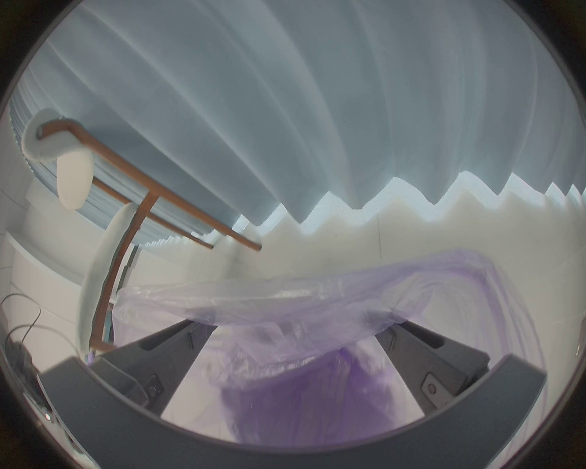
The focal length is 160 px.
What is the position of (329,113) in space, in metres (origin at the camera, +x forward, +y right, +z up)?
(0.199, 0.055, 0.185)

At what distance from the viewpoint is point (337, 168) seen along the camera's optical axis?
0.32 metres

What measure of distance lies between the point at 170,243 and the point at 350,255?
1.48 meters

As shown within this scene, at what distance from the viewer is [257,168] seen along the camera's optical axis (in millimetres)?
327

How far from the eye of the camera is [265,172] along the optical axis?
1.115 ft

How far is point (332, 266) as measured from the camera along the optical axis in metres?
0.41

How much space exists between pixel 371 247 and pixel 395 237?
6.7cm

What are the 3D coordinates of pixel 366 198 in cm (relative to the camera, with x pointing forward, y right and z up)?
(37.7, 18.9, 9.3)

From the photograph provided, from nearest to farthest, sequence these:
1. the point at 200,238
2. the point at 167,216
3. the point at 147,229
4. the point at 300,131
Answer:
the point at 300,131, the point at 167,216, the point at 200,238, the point at 147,229

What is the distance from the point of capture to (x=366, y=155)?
11.28 inches

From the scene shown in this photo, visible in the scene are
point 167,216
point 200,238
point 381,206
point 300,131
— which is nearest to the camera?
point 300,131

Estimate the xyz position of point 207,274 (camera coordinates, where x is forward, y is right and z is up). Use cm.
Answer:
(68.8, -41.2, -18.8)

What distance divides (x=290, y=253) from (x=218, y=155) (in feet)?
1.19

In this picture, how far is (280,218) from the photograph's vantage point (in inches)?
23.65

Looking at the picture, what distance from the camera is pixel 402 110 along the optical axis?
0.704ft

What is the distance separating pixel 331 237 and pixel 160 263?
59.18 inches

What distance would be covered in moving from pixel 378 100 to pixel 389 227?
0.30m

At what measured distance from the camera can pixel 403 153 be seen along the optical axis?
297 mm

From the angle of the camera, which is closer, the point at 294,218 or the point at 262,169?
the point at 262,169

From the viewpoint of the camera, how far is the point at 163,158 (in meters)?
0.39

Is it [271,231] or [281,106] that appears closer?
[281,106]

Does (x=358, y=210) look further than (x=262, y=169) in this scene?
Yes

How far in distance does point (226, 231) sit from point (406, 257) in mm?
507
